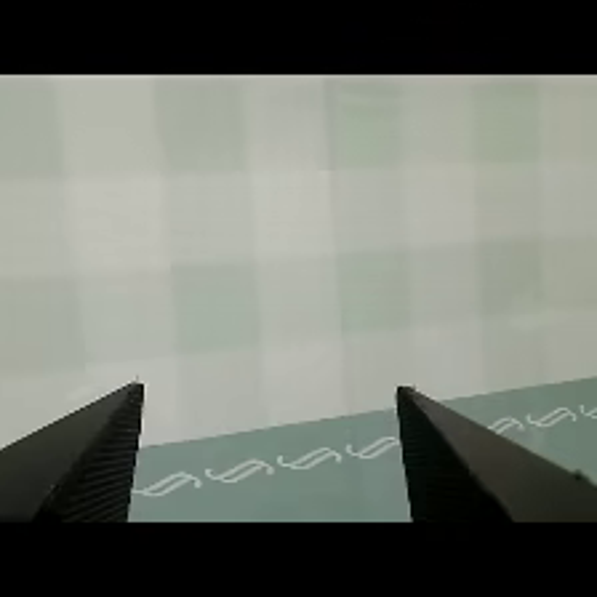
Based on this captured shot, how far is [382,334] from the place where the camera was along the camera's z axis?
307 mm

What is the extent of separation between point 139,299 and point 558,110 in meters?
0.228

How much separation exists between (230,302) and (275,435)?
2.58 inches

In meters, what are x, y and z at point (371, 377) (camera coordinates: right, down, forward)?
(0.045, 0.033, 0.308)

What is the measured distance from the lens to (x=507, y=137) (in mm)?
317

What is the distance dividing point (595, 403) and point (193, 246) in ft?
0.770

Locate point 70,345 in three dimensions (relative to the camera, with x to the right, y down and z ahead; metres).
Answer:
(-0.086, 0.015, 0.265)

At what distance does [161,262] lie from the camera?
0.897ft

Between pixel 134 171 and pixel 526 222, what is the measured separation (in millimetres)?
195

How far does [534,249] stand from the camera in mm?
328

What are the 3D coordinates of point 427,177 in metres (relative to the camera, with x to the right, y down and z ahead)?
(0.071, -0.063, 0.306)

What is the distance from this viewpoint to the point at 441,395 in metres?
0.320

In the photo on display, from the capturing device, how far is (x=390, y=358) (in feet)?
1.016

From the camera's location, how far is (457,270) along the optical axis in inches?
12.45

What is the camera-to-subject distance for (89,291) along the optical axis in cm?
26.6

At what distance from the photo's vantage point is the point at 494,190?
318 millimetres

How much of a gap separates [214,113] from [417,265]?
0.389 ft
